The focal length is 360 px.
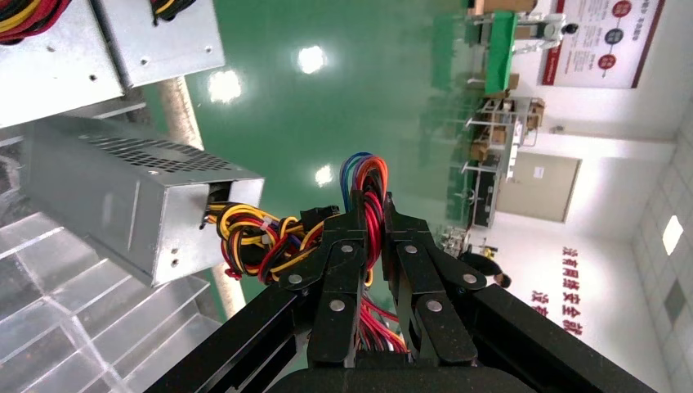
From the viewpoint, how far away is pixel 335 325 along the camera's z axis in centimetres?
8.4

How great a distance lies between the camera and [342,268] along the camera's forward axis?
0.108m

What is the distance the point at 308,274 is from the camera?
10.6cm

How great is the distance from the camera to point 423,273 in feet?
0.341

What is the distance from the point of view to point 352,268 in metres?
0.108

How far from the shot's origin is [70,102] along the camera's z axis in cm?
21.7

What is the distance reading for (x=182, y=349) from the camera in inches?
18.92

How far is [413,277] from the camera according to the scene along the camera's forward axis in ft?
0.335
